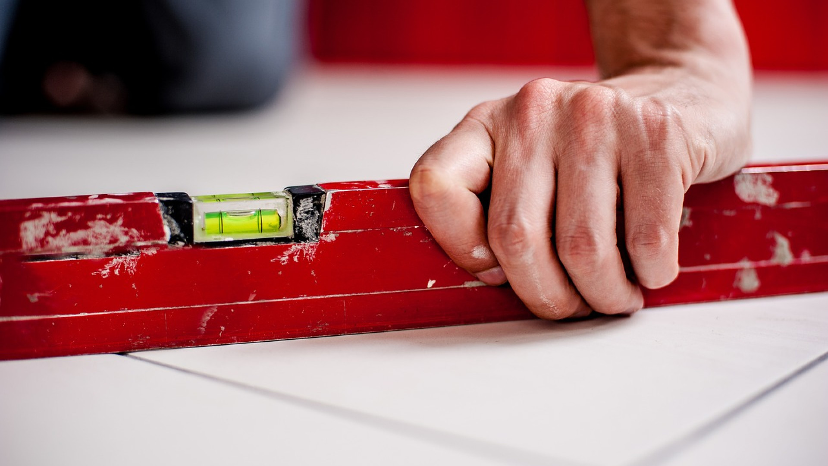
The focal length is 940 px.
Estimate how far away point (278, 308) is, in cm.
36.4
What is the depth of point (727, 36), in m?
0.451
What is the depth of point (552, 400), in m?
0.314
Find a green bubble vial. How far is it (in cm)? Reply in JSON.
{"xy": [242, 216], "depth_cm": 35.7}
